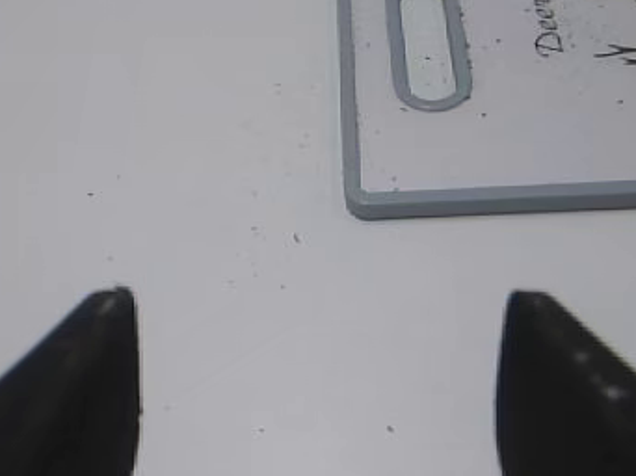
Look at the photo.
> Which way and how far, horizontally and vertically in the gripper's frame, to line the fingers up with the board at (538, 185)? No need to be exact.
Go 11 centimeters to the right and 11 centimeters down.
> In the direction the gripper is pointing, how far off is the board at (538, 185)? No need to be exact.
About 29 centimeters, forward only.
